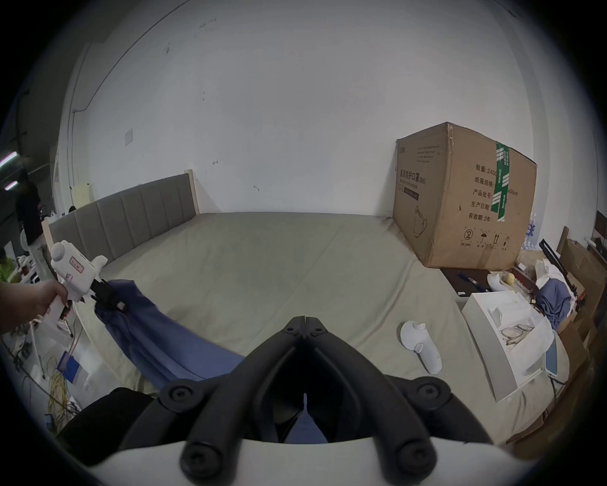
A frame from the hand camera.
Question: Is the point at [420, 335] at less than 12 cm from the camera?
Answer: no

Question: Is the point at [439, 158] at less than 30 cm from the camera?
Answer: no

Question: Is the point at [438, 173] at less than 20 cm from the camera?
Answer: no

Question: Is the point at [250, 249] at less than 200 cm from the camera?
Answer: yes

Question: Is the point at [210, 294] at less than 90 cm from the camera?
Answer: yes

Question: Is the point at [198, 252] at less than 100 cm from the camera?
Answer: yes

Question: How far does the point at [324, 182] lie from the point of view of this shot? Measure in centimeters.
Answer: Looks like 108.4 cm.

